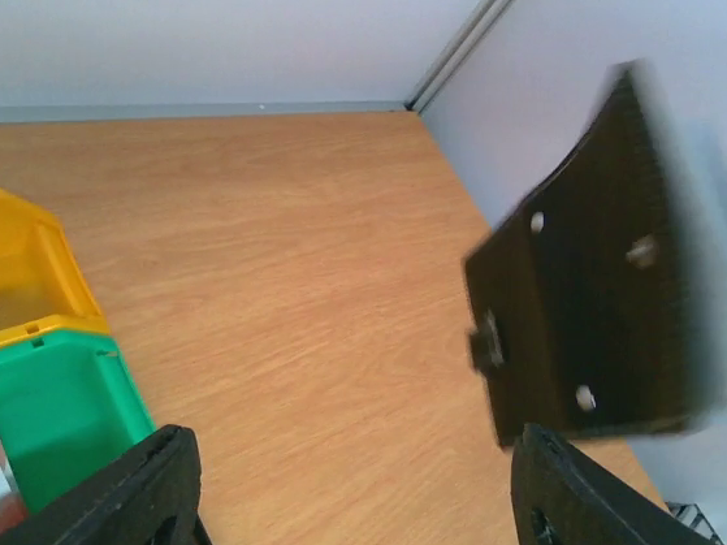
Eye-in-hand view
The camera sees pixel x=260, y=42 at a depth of 58.5 cm.
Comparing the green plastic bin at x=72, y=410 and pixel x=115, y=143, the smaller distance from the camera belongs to the green plastic bin at x=72, y=410.
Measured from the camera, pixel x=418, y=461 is 51.7 cm away.
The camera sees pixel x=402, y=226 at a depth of 68.7 cm.
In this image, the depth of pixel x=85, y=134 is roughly 51.6 cm.
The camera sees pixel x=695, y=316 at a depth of 12.4 cm.
